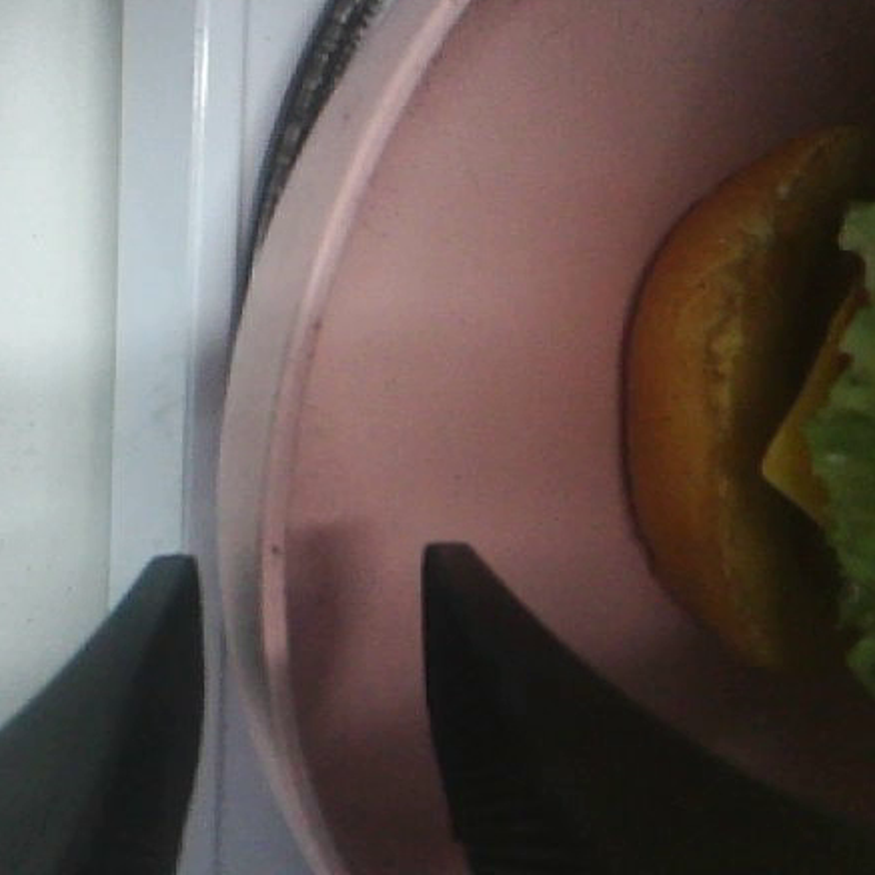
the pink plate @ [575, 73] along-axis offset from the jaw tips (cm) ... 7.5
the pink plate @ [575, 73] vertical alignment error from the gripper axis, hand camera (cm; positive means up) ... +6.3
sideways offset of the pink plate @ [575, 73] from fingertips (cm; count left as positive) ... -4.1
